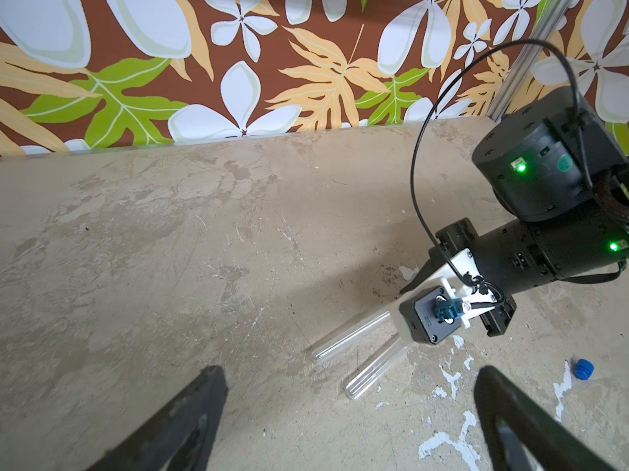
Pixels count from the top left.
right shift needed to reach the blue stopper located at column 584, row 368?
Answer: Yes
How far forward must the end effector still travel before its fingertips come level with the blue stopper located at column 584, row 368 (mm)? Roughly is fine.
Answer: 150 mm
